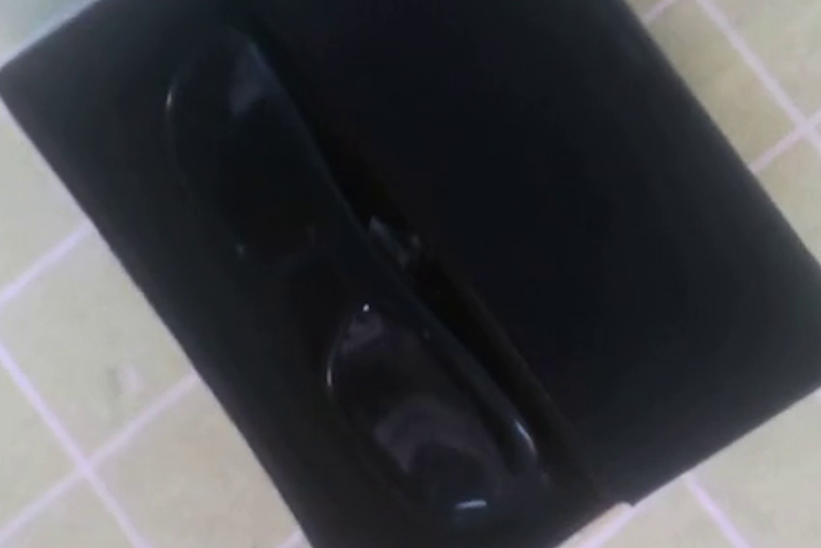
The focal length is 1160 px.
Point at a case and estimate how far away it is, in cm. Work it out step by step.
Location: (550, 166)
Edge pixels: (178, 340), (641, 26)
Apparent span = √((641 - 178)² + (340 - 26)²) = 559 px
Physical span ≈ 12.7 cm
Depth = focal length · physical span / apparent span = 1160 · 12.7 / 559 = 26.4 cm
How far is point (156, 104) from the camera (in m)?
0.27
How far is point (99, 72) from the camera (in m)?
0.27
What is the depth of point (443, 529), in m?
0.26
